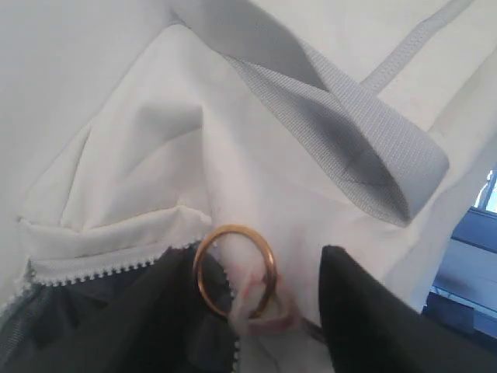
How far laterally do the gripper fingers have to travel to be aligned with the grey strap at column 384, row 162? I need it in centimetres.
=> Just about 4.8 cm right.
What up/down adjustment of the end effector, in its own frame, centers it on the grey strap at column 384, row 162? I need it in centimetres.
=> Move the gripper 2.5 cm up.
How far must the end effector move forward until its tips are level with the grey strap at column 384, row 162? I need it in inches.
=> Something like 1.2 in.
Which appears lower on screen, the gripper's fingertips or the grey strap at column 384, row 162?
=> In the shot, the gripper's fingertips appear lower than the grey strap at column 384, row 162.
